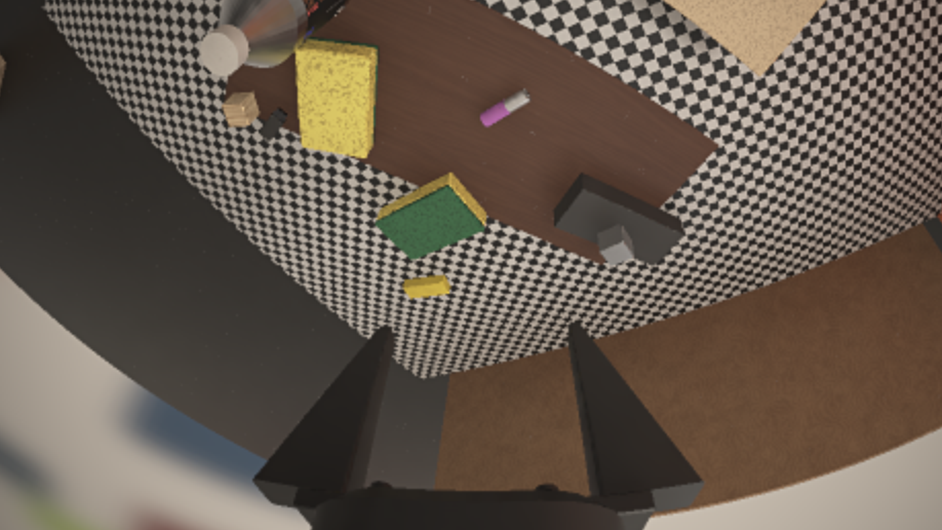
How far in the gripper's pointing direction does the box at (614, 208) lie beyond the fingertips?
A) 297 mm B) 141 mm
A)
How far in the gripper's pointing direction does the block at (616, 245) lie beyond the fingertips?
A) 507 mm B) 275 mm C) 149 mm
B)
How far in the gripper's pointing direction does the sponge at (432, 218) lie beyond the fingertips?
A) 318 mm B) 685 mm
A)
